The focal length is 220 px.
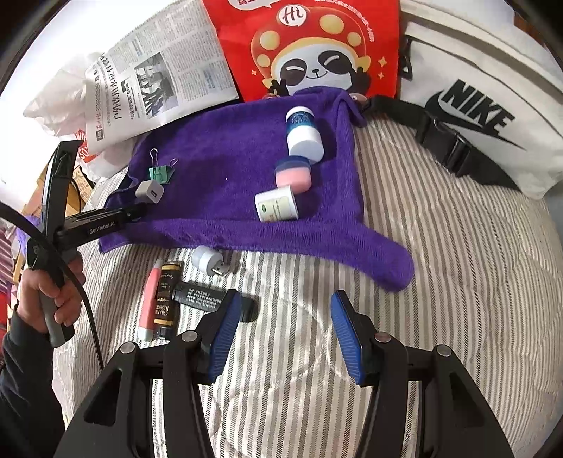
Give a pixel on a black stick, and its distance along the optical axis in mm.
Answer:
(210, 298), 170 mm

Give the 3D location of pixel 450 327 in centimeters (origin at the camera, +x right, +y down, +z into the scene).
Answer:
(13.0, 6.8, 12.4)

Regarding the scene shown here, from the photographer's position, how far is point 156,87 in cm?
23.2

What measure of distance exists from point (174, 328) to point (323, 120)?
295 mm

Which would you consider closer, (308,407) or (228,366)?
(308,407)

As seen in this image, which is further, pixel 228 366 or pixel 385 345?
pixel 228 366

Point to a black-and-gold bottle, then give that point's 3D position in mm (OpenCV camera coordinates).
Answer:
(167,299), at (-113, 57, 179)

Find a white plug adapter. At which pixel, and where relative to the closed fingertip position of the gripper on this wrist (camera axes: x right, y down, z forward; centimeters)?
(209, 262), offset (-6.6, -1.7, 4.5)

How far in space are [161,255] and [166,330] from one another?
3.47 inches

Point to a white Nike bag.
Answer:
(472,109)

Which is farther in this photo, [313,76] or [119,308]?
[313,76]

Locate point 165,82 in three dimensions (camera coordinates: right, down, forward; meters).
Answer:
(-0.186, -0.244, 0.230)

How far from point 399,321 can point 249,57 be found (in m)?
0.338

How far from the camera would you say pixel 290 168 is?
199mm

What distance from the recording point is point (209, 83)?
244mm

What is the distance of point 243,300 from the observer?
0.166 metres

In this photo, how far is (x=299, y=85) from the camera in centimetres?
23.6

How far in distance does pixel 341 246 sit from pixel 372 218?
2.17 inches

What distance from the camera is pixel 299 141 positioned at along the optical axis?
19.4 cm

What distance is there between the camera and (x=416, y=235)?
0.545ft

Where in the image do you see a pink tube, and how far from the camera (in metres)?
(150, 304), 0.179 metres

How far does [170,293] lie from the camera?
0.182m
